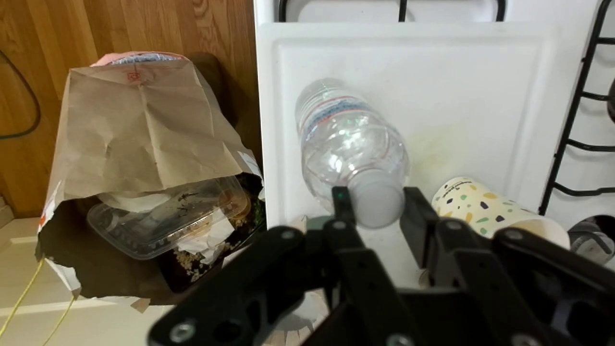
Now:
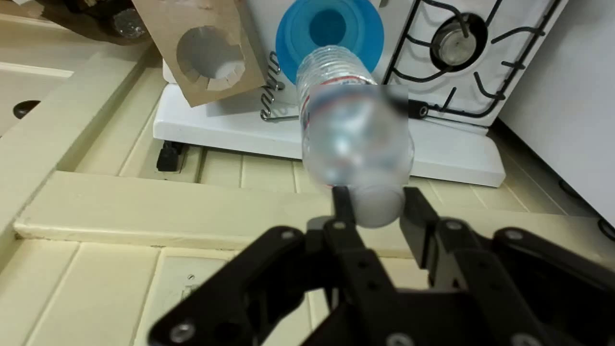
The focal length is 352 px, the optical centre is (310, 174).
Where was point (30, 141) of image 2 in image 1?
out of view
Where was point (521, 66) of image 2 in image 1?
out of view
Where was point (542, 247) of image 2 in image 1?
on the gripper
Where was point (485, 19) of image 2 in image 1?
out of view
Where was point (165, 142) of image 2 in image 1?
out of view
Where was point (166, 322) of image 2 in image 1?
on the gripper
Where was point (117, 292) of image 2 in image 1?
out of view
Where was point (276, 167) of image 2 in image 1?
out of view
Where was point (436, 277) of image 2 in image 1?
on the gripper
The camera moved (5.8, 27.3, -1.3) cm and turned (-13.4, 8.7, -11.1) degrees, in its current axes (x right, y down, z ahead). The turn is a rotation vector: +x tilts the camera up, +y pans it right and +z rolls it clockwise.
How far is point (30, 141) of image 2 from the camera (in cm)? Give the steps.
Match in image 1: out of view, so can't triangulate
Depth by eye ~ 47.6 cm
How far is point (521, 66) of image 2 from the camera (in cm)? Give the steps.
Match in image 1: out of view, so can't triangulate
Depth by eye ~ 61.9 cm
